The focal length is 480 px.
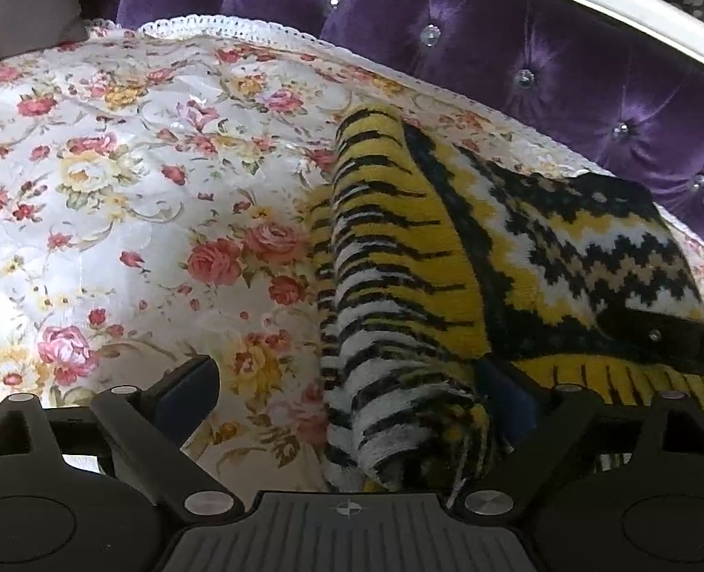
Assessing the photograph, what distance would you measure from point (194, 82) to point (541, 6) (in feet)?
0.97

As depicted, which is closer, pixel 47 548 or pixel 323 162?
pixel 47 548

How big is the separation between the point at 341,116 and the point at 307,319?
0.570ft

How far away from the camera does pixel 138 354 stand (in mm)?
159

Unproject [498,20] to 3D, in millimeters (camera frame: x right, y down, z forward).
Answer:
(127, -227, 352)

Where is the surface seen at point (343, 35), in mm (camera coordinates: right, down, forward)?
(-7, -222, 385)

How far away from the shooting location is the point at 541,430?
0.08 meters

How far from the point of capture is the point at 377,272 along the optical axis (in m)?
0.15

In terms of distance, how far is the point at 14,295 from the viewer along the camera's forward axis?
0.15 meters

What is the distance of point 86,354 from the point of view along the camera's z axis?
152mm

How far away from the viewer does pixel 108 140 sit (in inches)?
8.79

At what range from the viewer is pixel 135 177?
0.22 m

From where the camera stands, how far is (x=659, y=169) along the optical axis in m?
0.36

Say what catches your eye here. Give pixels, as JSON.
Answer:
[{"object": "knitted garment", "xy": [481, 245]}]

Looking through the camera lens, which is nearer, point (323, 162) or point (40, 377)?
point (40, 377)

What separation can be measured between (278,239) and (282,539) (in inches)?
6.71

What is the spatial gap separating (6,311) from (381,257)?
0.472 ft

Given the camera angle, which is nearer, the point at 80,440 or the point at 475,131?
the point at 80,440
